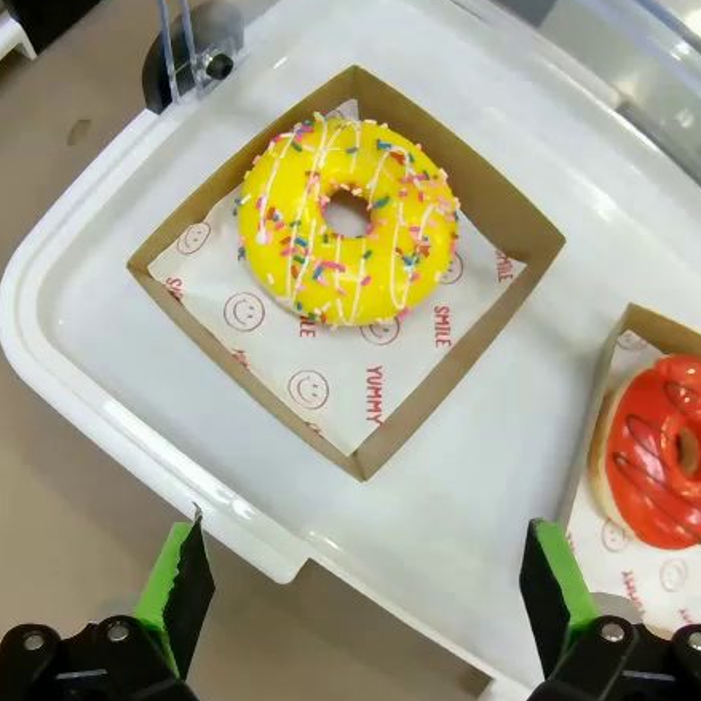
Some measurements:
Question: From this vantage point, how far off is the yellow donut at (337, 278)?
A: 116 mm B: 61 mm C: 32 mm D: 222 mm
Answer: D

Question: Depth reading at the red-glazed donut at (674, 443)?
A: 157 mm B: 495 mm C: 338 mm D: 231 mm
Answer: D

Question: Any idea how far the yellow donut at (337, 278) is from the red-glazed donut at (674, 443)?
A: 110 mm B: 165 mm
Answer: B

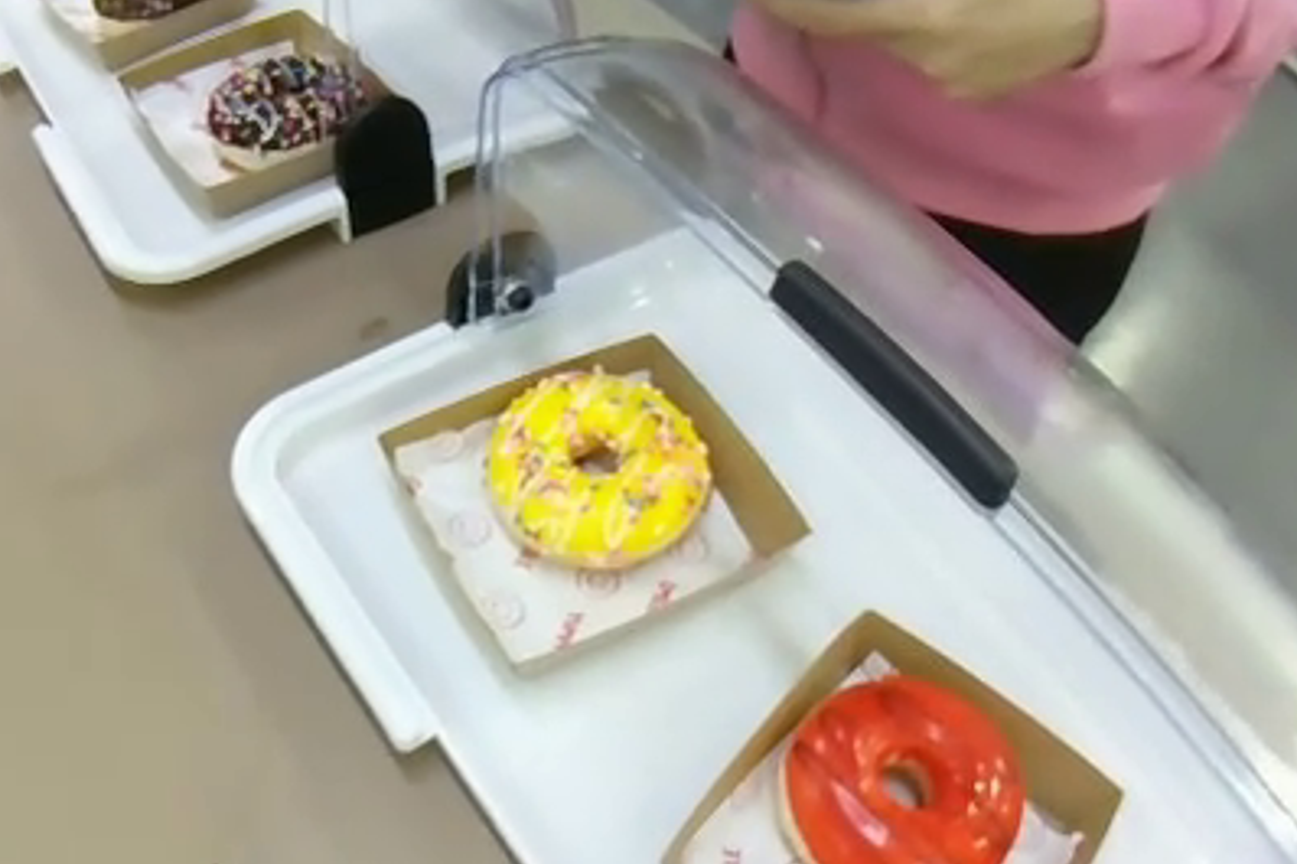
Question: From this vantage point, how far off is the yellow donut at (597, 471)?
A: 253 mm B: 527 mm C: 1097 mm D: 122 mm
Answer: B

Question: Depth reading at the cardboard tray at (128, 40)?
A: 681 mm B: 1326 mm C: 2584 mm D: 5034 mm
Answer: A

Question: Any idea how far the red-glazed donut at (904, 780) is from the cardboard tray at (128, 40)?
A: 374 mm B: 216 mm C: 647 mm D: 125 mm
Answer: C

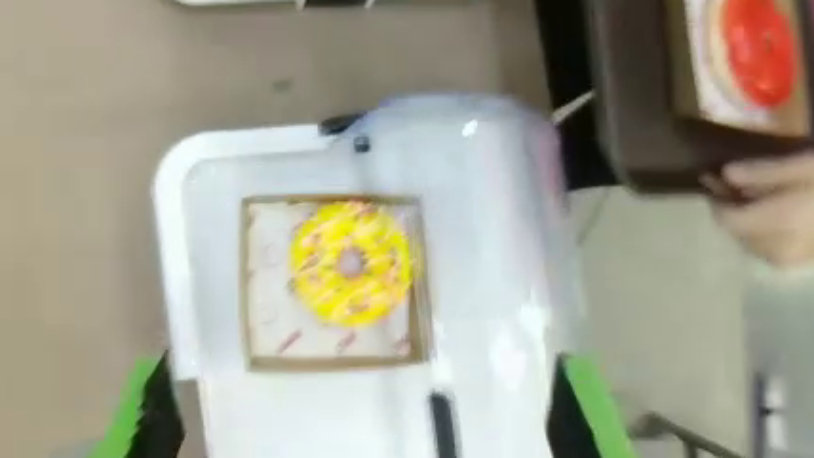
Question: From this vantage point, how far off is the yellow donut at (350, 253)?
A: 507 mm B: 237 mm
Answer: A

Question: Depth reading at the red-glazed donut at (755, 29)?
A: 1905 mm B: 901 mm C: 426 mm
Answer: C

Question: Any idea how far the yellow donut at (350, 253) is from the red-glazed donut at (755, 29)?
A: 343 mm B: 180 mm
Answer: A

